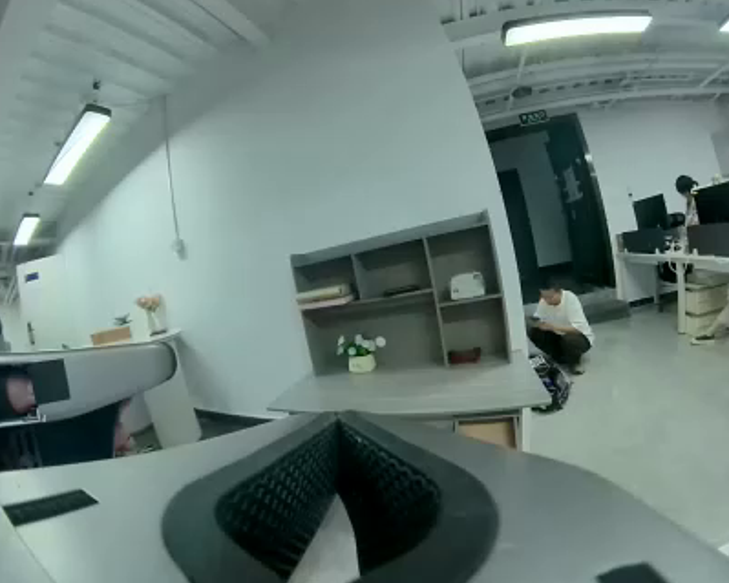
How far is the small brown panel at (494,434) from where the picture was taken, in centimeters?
Approximately 77.4 cm.
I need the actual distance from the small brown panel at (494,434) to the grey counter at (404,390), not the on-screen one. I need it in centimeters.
I'd say 33.5 cm.
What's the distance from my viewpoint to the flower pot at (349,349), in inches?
The depth is 46.6 in.
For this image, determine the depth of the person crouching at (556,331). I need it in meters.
Close to 1.918 m.
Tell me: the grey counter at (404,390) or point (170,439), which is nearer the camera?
The grey counter at (404,390) is closer.
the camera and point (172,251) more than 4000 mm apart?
no
